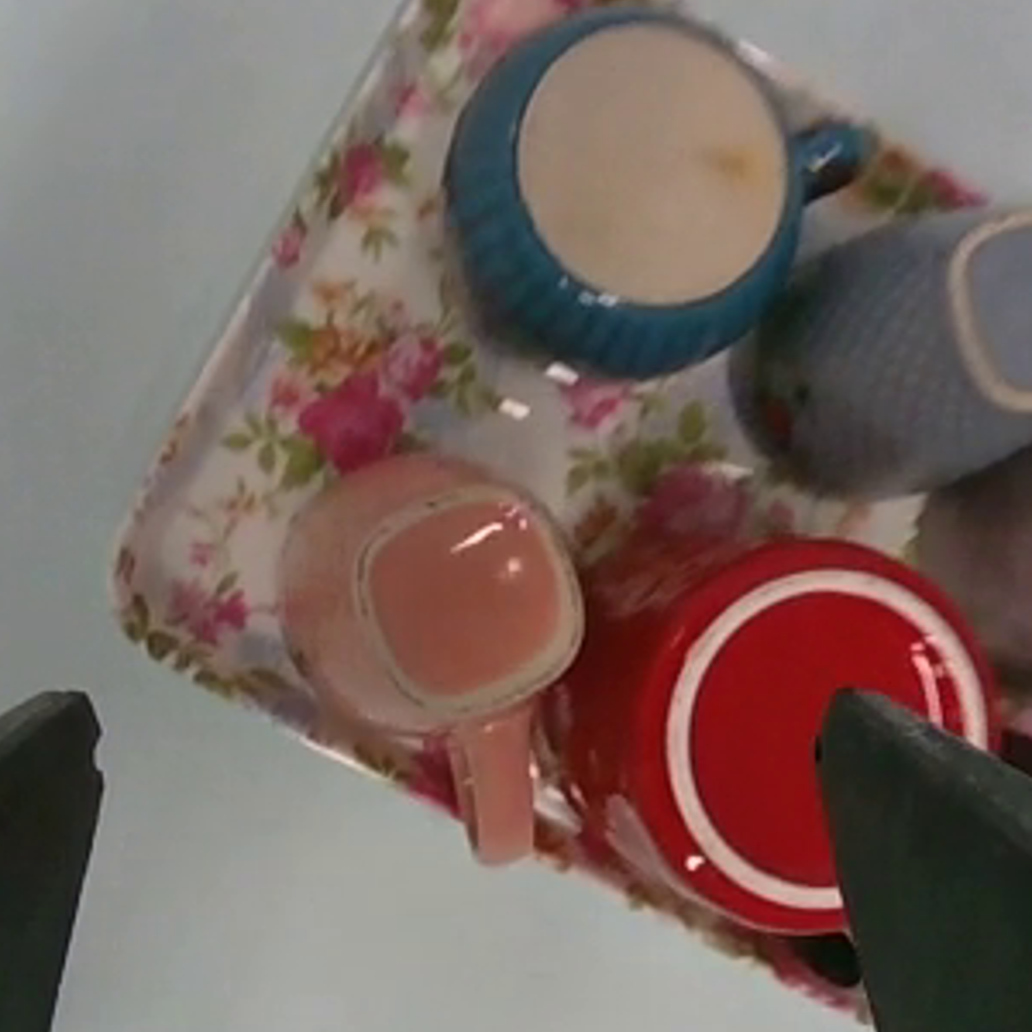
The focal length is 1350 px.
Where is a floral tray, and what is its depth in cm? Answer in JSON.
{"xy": [349, 359], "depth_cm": 34.6}
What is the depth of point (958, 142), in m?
0.380
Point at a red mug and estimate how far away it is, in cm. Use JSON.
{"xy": [713, 662], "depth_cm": 27.1}
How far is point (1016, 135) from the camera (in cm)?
38.4
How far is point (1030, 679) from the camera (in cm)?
35.0
